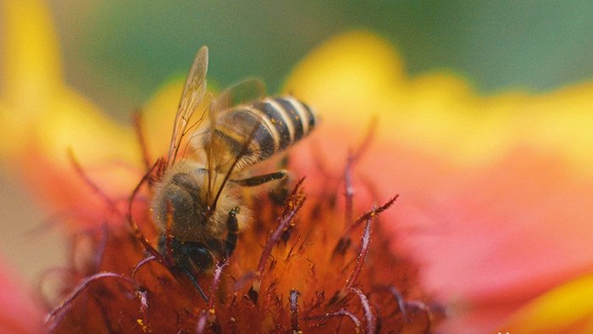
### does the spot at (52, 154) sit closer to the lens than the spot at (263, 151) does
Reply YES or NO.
NO

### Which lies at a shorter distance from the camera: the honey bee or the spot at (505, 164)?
the honey bee

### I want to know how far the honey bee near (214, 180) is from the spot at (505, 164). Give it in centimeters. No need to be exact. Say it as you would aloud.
three centimetres

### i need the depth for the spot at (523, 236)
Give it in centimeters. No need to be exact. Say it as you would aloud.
eight centimetres

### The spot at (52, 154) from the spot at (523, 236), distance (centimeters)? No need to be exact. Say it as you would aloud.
four centimetres

